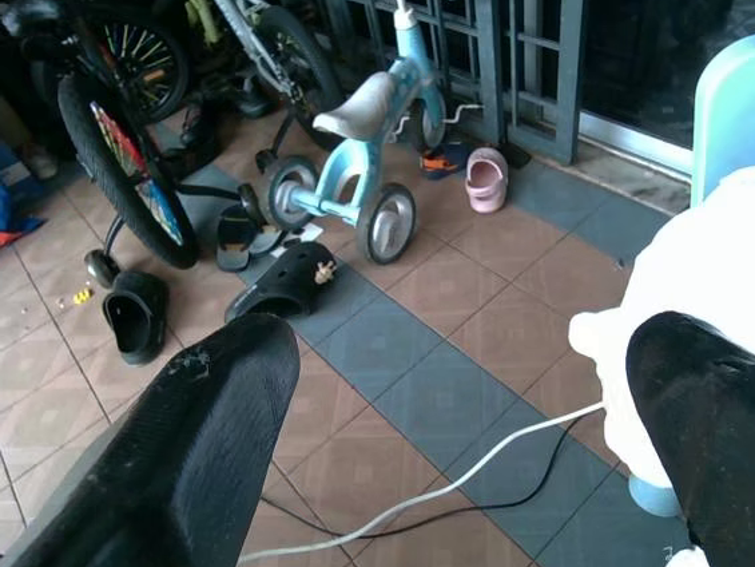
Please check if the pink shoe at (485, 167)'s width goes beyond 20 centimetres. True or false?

False

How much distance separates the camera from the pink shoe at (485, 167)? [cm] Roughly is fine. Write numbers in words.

One hundred nineteen centimetres

